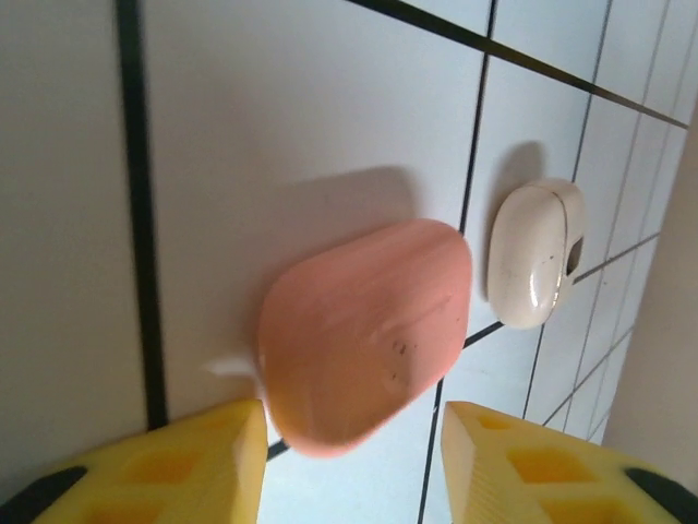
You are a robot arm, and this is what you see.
Planning a pinch grasp on the salmon-pink charging case: how wide is it?
A) 36mm
B) 22mm
A) 36mm
